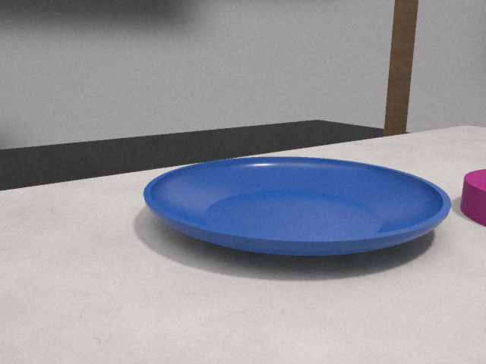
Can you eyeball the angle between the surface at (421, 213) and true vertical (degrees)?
61 degrees.
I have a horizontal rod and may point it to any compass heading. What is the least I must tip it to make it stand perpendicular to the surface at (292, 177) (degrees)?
66 degrees.
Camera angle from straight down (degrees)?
75 degrees.
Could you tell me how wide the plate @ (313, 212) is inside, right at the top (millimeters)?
198 mm.
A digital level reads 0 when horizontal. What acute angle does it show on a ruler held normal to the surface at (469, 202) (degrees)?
0 degrees.
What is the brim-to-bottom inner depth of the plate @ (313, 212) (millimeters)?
22 mm.
